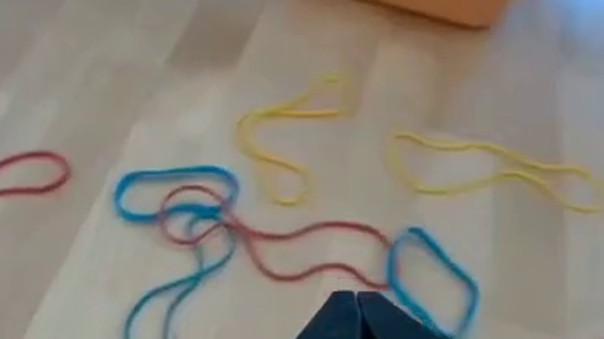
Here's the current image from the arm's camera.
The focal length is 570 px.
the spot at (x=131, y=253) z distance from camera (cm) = 31.3
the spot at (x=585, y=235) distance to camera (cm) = 36.2
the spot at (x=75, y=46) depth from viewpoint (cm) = 40.3
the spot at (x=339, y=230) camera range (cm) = 34.0
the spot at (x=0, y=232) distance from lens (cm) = 31.0
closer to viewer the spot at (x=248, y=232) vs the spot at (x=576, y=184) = spot at (x=248, y=232)
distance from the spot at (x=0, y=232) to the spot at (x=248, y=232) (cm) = 13.7
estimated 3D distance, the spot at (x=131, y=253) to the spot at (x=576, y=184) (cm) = 29.0
